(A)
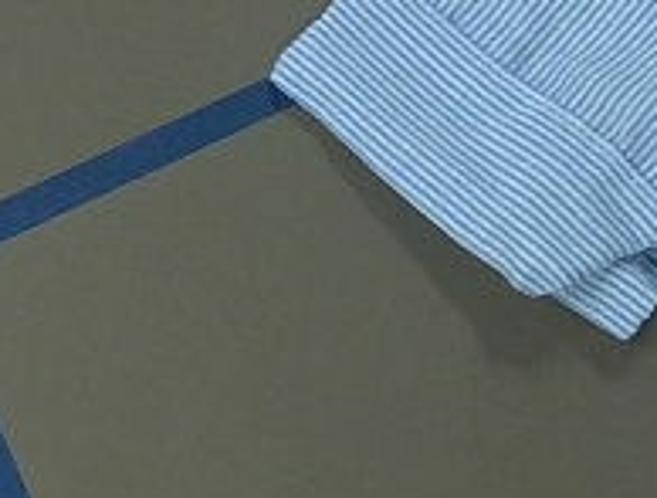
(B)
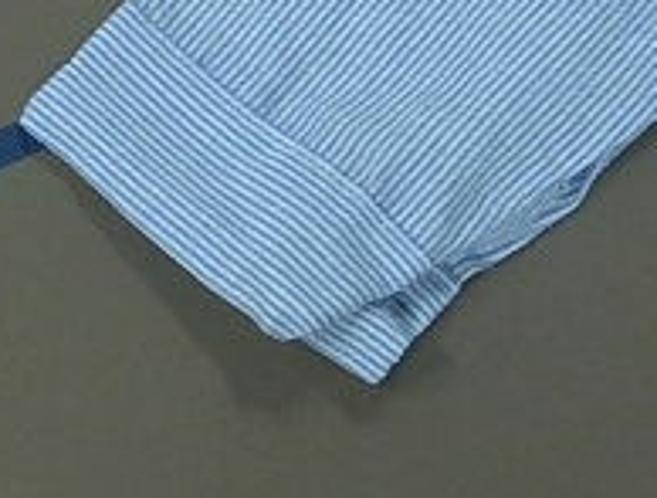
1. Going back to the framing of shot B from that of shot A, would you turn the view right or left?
Right
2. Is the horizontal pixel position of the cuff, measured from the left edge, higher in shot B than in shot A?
No
